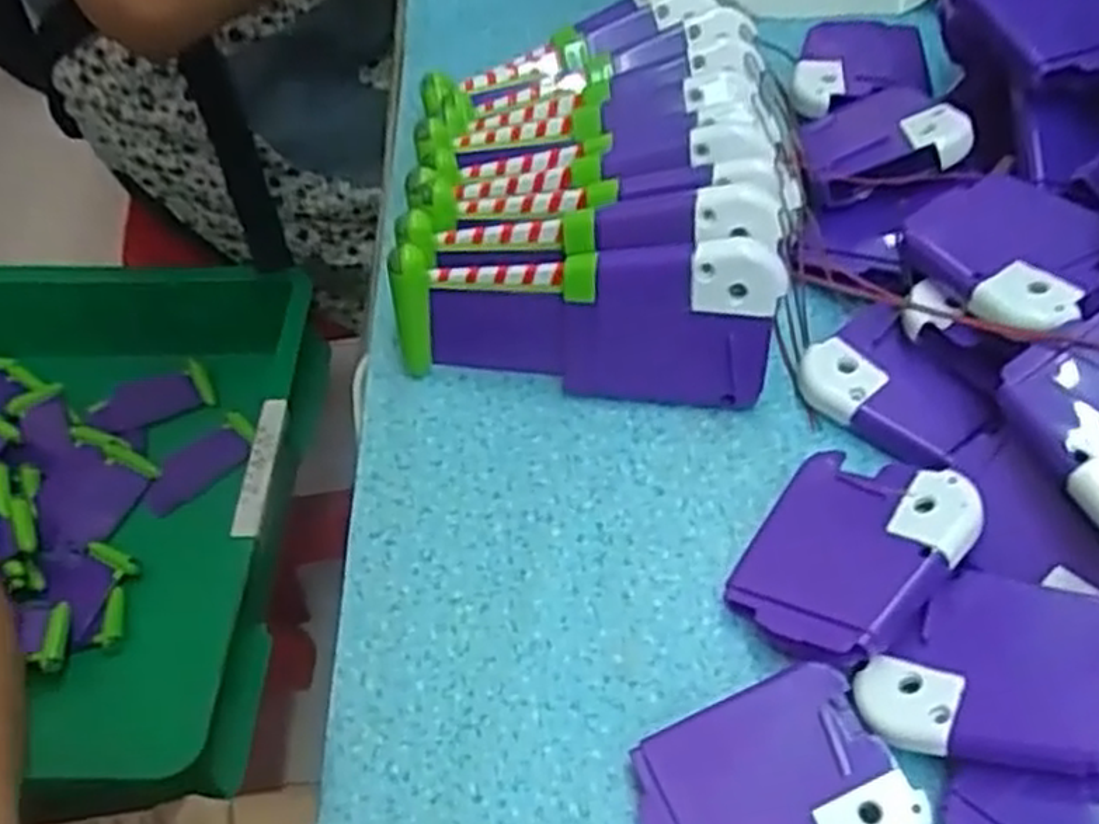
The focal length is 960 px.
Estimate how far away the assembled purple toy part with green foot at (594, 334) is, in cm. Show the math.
Opposite edges: (397, 317), (774, 317)
Actual size ≈ 11.9 cm
Size in the image = 774 − 397 = 377 px
Distance = focal length × actual size / size in the image = 960 × 11.9 / 377 = 30.3 cm
